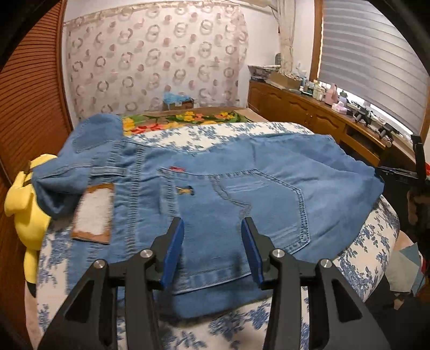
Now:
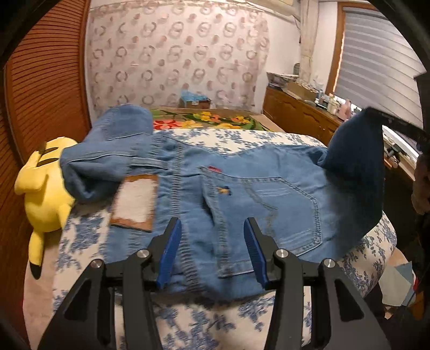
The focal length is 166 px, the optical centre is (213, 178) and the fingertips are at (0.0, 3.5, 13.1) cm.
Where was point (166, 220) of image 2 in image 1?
[124, 230]
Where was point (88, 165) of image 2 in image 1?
[54, 180]
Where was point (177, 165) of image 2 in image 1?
[136, 170]
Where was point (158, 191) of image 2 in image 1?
[114, 200]
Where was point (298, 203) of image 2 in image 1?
[278, 196]
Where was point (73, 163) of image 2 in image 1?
[41, 180]
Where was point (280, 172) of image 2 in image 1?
[256, 164]
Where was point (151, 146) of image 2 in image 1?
[110, 153]
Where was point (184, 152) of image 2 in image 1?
[145, 155]
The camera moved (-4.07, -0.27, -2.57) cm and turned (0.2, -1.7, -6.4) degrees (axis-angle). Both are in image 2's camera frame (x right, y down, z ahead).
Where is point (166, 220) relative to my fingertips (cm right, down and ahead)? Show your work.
Match in image 1: (124, 230)
Lens distortion: too large to triangulate
Depth ≈ 16.7 cm
Right of the camera ≈ -5.0 cm
Down from the camera ≈ 4.5 cm
Offset = (right, down, depth) − fingertips = (-5.0, 4.5, 16.7) − (0.0, 3.5, 13.1) = (-5.0, 1.0, 3.6) cm
Between the fingers? no
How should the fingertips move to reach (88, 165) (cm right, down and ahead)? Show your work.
Match in image 1: (54, 180)
Lens distortion: too large to triangulate
Depth ≈ 17.5 cm
Right of the camera ≈ -16.9 cm
Down from the camera ≈ -1.8 cm
Offset = (right, down, depth) − fingertips = (-16.9, -1.8, 17.5) − (0.0, 3.5, 13.1) = (-16.9, -5.3, 4.4) cm
Between the fingers? no
